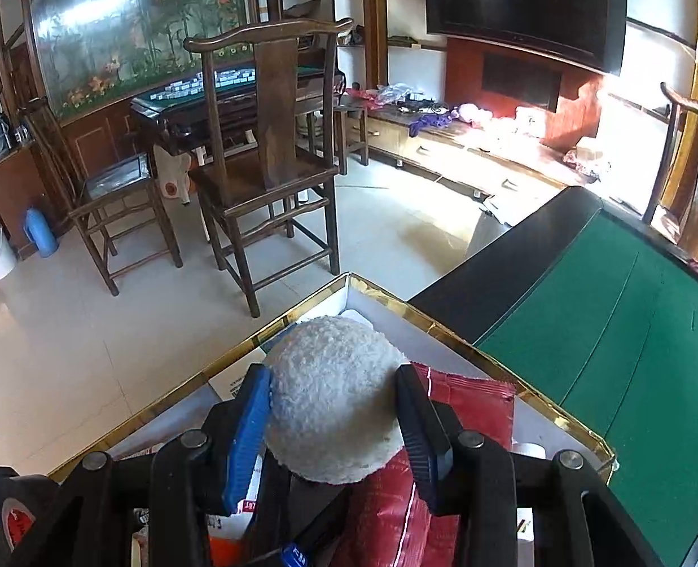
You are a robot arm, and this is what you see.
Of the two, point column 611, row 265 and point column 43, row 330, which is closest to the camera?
point column 611, row 265

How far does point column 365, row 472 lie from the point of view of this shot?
about 4.4 inches

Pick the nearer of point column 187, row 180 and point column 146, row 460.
point column 146, row 460

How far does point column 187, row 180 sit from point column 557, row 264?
about 84.2 inches

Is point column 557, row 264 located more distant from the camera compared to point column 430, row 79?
nope

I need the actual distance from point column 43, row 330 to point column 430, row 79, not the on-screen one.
about 111.5 inches

